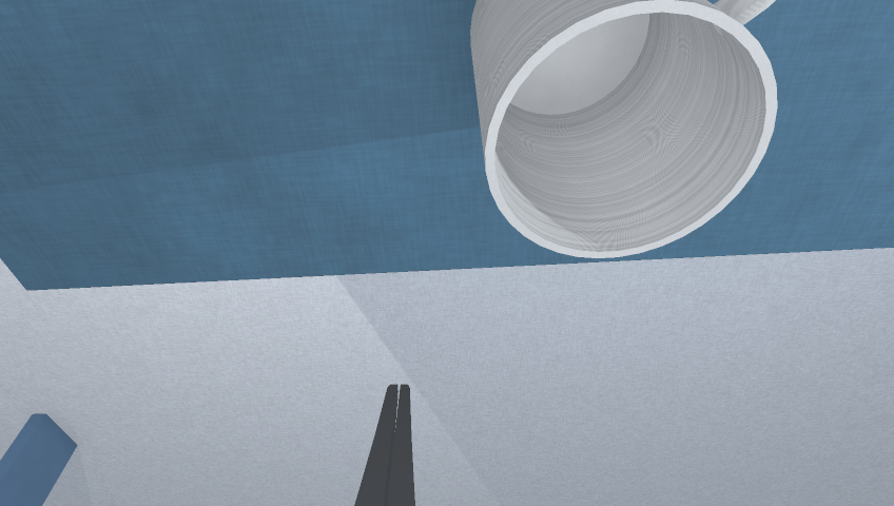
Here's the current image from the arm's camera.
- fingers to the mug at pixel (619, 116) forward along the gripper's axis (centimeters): 15.1
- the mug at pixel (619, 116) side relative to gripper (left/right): right
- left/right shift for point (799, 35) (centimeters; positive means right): 17.7
